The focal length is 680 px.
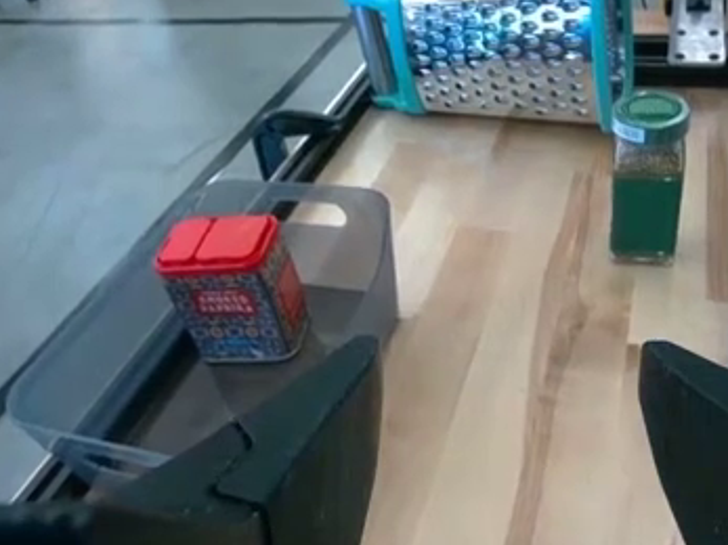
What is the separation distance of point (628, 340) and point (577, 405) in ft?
0.189

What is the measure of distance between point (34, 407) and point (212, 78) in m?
2.620

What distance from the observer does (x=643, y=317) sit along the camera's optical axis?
1.317ft

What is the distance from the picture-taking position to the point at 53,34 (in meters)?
3.496

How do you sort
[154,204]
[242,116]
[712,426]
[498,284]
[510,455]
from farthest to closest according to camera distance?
1. [242,116]
2. [154,204]
3. [498,284]
4. [510,455]
5. [712,426]

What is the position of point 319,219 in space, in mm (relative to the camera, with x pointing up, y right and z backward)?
(36, -27, -456)

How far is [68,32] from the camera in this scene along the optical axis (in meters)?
3.489

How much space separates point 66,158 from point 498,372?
2.444 meters

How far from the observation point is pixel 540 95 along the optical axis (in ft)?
1.778

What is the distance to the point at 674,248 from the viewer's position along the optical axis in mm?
421

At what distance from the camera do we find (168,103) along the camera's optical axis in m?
2.693

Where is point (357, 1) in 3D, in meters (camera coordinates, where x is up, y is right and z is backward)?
(0.240, -0.004, -0.597)

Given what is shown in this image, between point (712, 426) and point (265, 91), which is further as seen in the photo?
point (265, 91)

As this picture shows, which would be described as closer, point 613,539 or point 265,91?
point 613,539

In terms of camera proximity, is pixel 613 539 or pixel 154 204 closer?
pixel 613 539

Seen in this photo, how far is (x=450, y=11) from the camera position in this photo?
54.0 cm

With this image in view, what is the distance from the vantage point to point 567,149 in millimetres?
550

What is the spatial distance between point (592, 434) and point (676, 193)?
15.5 centimetres

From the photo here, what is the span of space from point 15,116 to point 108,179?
2.600ft

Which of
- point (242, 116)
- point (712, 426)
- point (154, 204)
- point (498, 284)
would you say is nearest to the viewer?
point (712, 426)

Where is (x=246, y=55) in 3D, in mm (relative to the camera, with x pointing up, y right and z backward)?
(916, -485, -2911)

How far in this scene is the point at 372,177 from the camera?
0.576 metres

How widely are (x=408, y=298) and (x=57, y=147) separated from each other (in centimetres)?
245.4
